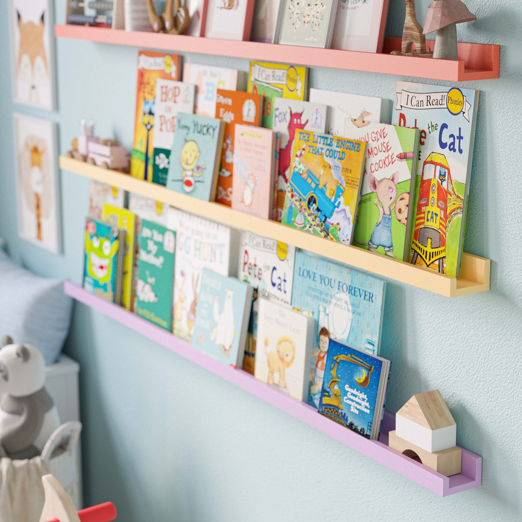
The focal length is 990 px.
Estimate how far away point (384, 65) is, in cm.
119.8
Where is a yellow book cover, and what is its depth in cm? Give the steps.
Location: (147, 106)
Edges: (137, 177), (159, 52)
Size in pixels = √((159 − 137)² + (177 − 52)²) = 127 px
Actual size ≈ 21.0 cm
Depth = focal length × actual size ÷ size in pixels = 990 × 21.0 ÷ 127 = 163.7 cm
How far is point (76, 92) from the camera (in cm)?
187.2
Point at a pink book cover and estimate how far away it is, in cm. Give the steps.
Location: (252, 170)
Edges: (252, 127), (254, 215)
Size in pixels = √((254 − 252)² + (215 − 127)²) = 88 px
Actual size ≈ 12.7 cm
Depth = focal length × actual size ÷ size in pixels = 990 × 12.7 ÷ 88 = 142.9 cm
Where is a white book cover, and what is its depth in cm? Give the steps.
Location: (192, 263)
Edges: (183, 338), (202, 218)
Size in pixels = √((202 − 183)² + (338 − 218)²) = 121 px
Actual size ≈ 19.6 cm
Depth = focal length × actual size ÷ size in pixels = 990 × 19.6 ÷ 121 = 160.4 cm
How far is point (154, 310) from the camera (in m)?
1.67
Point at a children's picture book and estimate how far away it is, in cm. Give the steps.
Location: (439, 169)
Edges: (437, 86), (440, 272)
Size in pixels = √((440 − 437)² + (272 − 86)²) = 186 px
Actual size ≈ 23.0 cm
Depth = focal length × actual size ÷ size in pixels = 990 × 23.0 ÷ 186 = 122.4 cm
